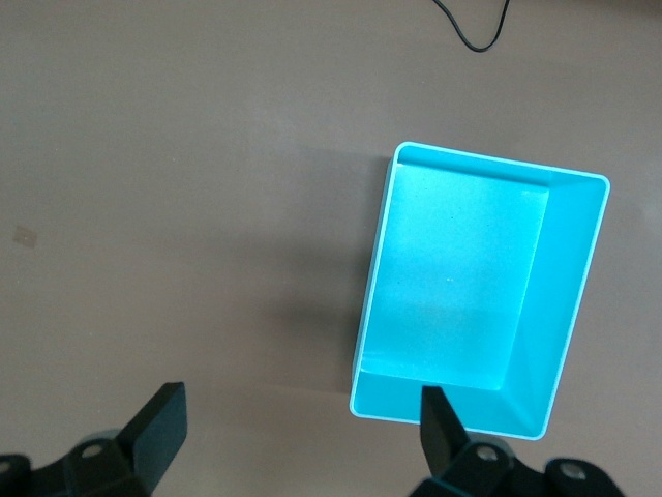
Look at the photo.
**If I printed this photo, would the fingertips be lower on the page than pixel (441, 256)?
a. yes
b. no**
a.

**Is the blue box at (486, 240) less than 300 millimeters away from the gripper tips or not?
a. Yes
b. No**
b.

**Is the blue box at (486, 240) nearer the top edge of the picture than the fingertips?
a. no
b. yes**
b.

